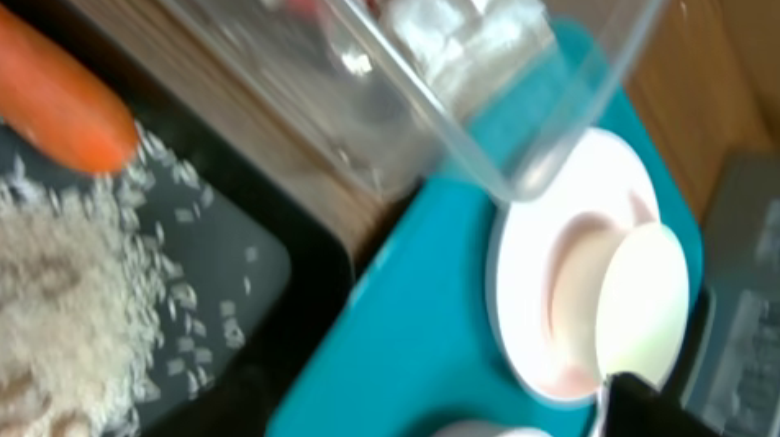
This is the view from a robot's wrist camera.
how should the end effector move to reach the orange carrot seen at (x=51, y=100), relative to itself
Report lengths in centimetres.

left: 12.1 cm / up: 2.8 cm / forward: 9.3 cm

